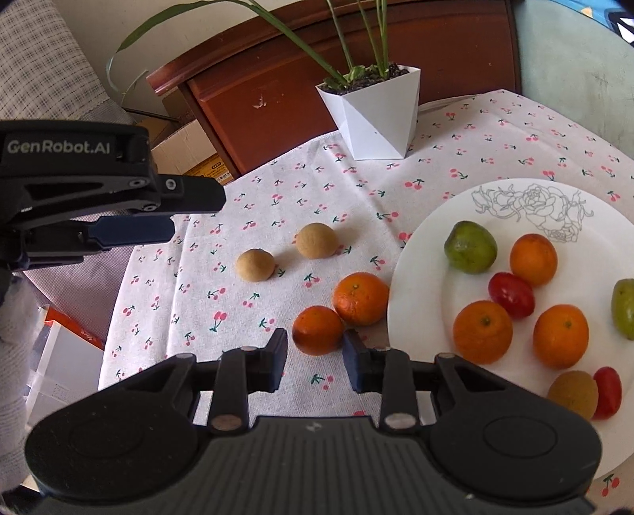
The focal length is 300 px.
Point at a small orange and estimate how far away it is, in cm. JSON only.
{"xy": [359, 297], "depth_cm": 15.8}
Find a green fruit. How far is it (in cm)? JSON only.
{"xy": [470, 245], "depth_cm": 14.5}
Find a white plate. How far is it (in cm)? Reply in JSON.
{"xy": [419, 292], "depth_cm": 15.9}
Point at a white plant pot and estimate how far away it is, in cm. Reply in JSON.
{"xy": [375, 119], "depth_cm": 23.6}
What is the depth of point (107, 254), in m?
0.412
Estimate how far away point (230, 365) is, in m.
0.083
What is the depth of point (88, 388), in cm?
31.0
